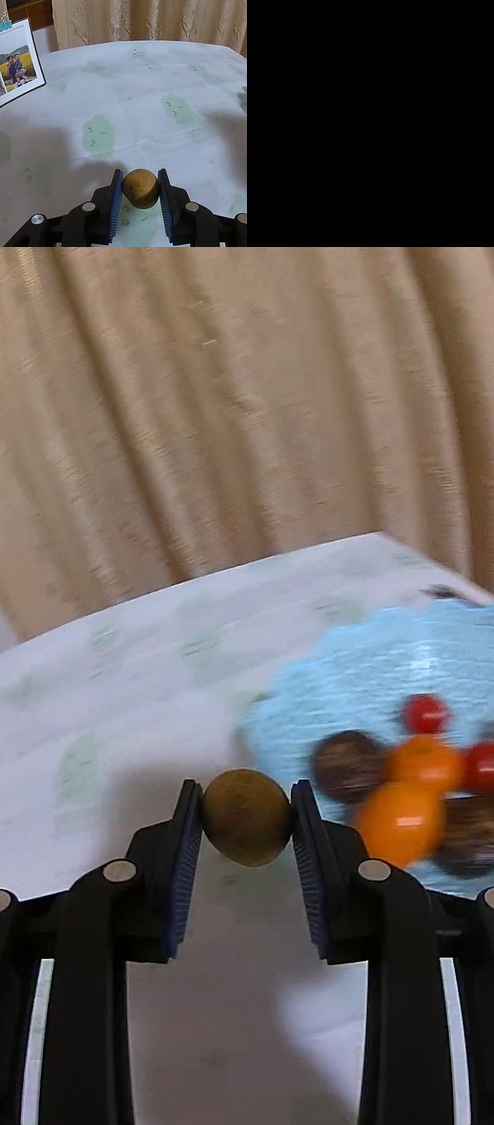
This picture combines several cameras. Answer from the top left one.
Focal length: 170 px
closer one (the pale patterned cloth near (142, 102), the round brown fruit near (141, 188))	The round brown fruit.
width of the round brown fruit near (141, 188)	2.3 cm.
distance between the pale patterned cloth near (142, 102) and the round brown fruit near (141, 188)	17.3 cm.
